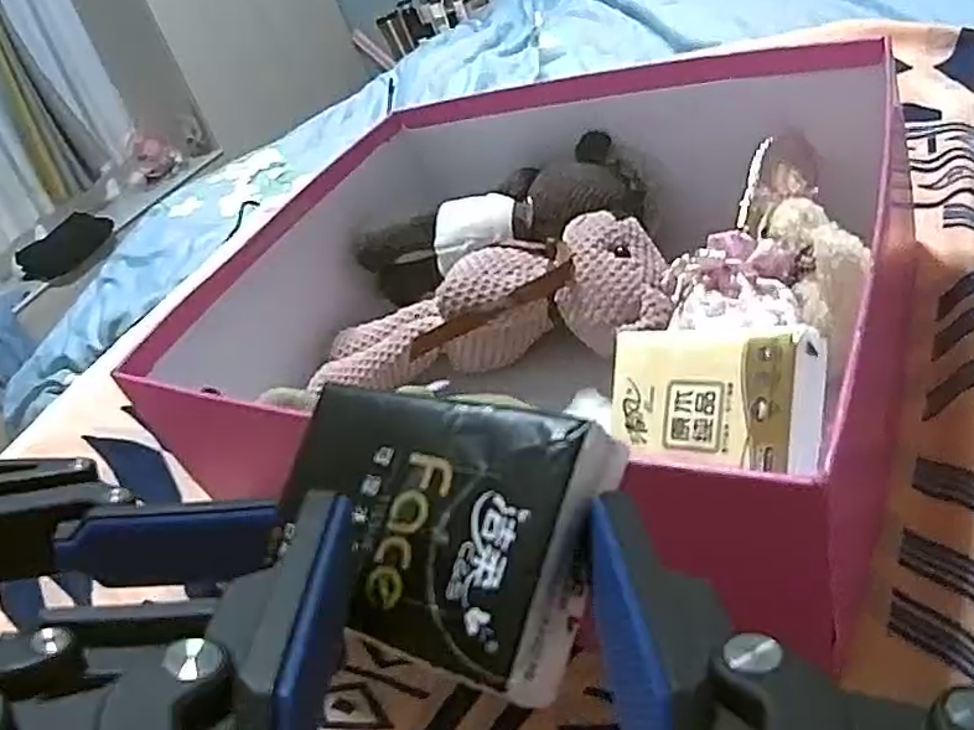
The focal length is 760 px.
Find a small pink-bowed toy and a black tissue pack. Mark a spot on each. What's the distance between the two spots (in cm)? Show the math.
Small pink-bowed toy: pixel (730, 279), depth ≈ 28.7 cm
Black tissue pack: pixel (470, 539), depth ≈ 12.0 cm
Difference across the image ≈ 11.6 cm
Depth difference = 28.7 - 12.0 = 16.7 cm
Straight-line distance = √(difference across the image² + depth difference²) = √(11.6² + 16.7²) = 20.3 cm
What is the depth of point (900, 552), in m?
0.216
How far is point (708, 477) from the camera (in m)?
0.150
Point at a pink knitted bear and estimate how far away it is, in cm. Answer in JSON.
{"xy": [495, 316], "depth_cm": 33.0}
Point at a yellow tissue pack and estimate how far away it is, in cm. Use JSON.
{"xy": [718, 403], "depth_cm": 23.3}
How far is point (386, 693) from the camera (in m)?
0.255
